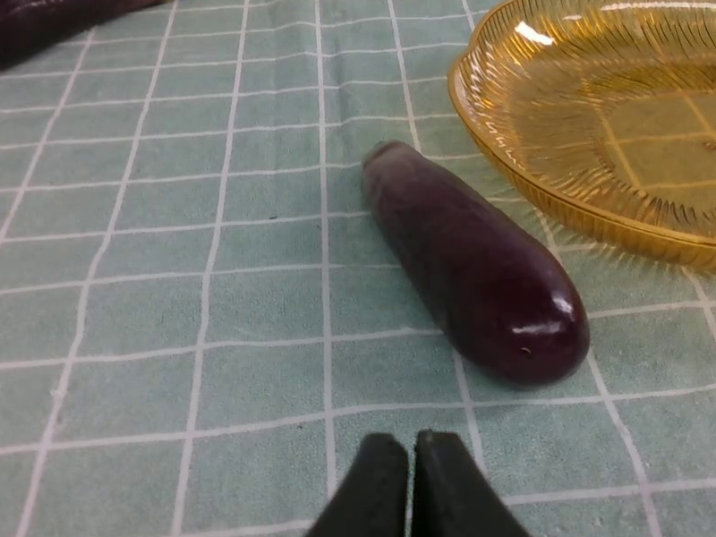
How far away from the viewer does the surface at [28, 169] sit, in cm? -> about 40.0 cm
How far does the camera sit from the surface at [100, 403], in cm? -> about 28.5 cm
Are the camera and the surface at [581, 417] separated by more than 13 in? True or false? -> false
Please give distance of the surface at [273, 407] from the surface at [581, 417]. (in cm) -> about 10.4 cm
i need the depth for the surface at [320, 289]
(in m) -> about 0.321 m
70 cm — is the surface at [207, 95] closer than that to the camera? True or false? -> true
